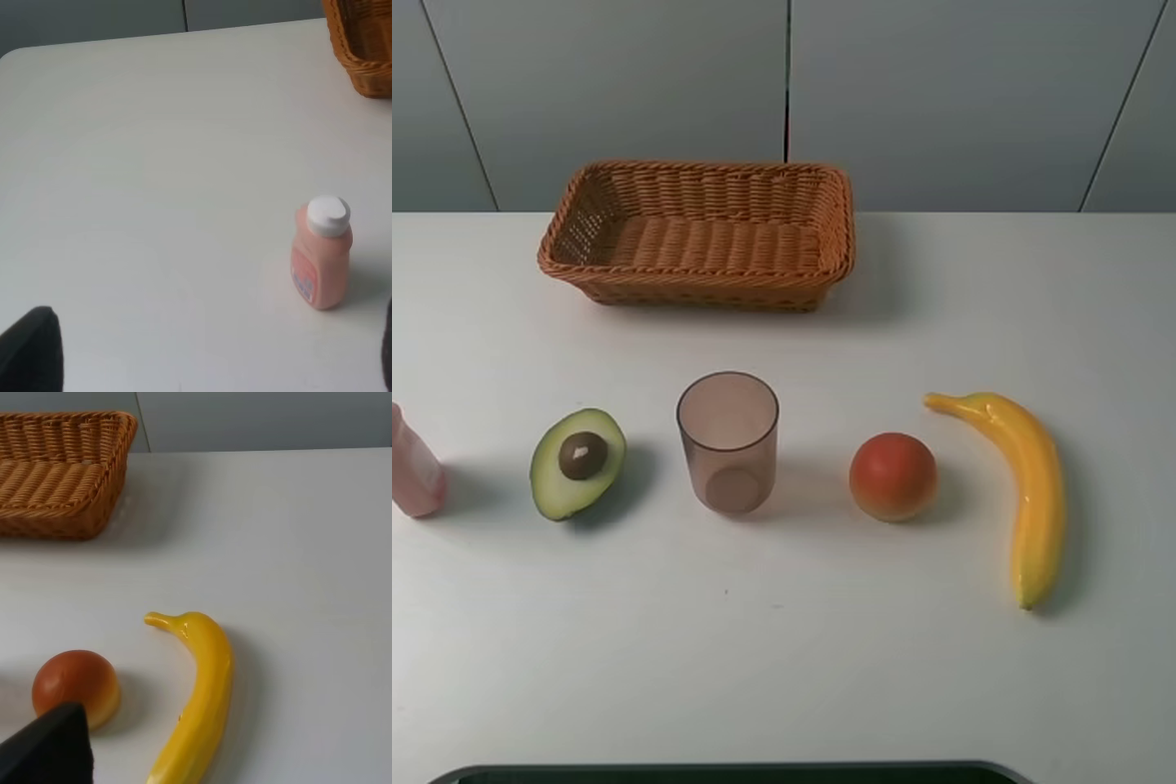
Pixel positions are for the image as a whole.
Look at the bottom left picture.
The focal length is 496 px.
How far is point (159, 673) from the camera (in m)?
0.44
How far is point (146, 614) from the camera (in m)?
0.48
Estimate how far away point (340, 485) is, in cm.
61.1
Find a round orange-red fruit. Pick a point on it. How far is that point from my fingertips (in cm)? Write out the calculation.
Where the fingertips would meet: pixel (273, 712), depth ≈ 12.0 cm
Round orange-red fruit: pixel (78, 687), depth ≈ 38.2 cm
Forward = object depth - fingertip depth = 38.2 - 12.0 = 26.2 cm
Right of the fingertips ≈ -14.4 cm
Down from the fingertips ≈ 4.5 cm
Straight-line distance = √(forward² + right² + down²) = √(26.2² + (-14.4)² + 4.5²) = 30.2 cm
